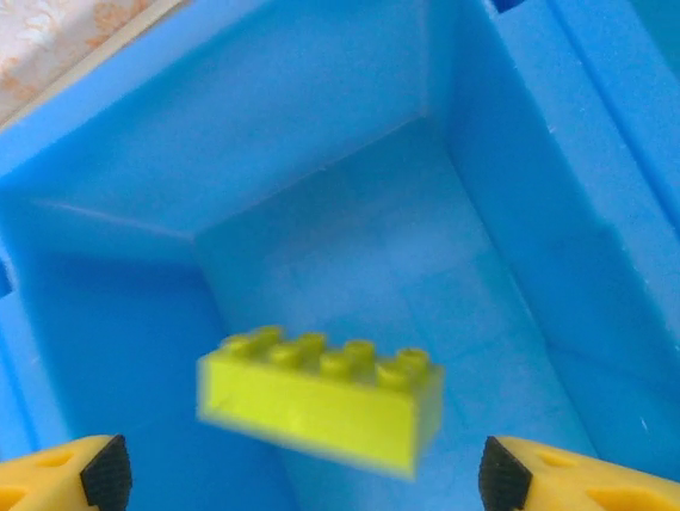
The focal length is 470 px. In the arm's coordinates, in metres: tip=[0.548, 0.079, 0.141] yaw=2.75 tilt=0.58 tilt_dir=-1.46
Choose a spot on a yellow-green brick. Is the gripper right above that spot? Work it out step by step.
Yellow-green brick: pixel (347, 405)
Spot straight below the gripper: (336, 424)
Offset right in the picture ≈ 0.003 m
Offset up in the picture ≈ 0.006 m
Picture right, in the arm's axes = (cos(yaw), sin(yaw)) = (cos(2.75), sin(2.75)) = (-0.924, 0.382)
Picture up, in the arm's axes = (-sin(yaw), cos(yaw)) = (-0.382, -0.924)
Move = offset right × picture right + offset up × picture up = 0.003 × (-0.924, 0.382) + 0.006 × (-0.382, -0.924) = (-0.005, -0.004) m
New position = tip + move = (0.548, 0.079) + (-0.005, -0.004) = (0.543, 0.075) m
Length of the move = √((-0.005)² + (-0.004)²) = 0.006 m
Lined up (within 0.02 m)? 0.006 < 0.02, so yes
